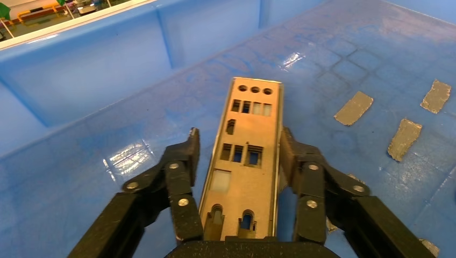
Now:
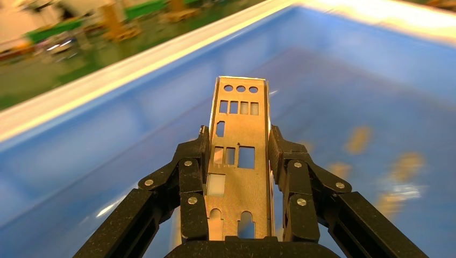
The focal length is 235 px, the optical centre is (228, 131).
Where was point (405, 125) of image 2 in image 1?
out of view
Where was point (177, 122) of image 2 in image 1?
[210, 63]
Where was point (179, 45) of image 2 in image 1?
out of view
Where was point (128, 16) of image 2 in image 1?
out of view
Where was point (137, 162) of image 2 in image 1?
[161, 102]
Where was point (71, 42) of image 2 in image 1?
[98, 3]
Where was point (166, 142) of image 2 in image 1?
[197, 83]
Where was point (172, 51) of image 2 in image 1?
out of view
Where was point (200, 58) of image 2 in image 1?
out of view
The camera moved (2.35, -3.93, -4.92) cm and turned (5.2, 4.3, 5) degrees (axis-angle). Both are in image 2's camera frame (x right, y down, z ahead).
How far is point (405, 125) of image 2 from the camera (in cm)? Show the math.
Match in image 1: out of view, so can't triangulate
Depth ~ 30.3 cm
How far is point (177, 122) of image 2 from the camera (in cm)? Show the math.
Match in image 1: (210, 63)
Lens distortion: small
Without the rotation = (210, 63) rotated by (-5.2, -4.3, -5) degrees = (188, 88)
Parallax in y = 88 - 122 = -34 px
Pixels from centre = 88 - 131 = -43 px
Depth = (focal length * move down - pixels from centre * move ahead) / parallax = (235 * (-3.93) - (-43) * (-4.92)) / (-34) = (-923.55 - 211.56) / (-34) = -1135.11 / (-34) = 33.4 cm
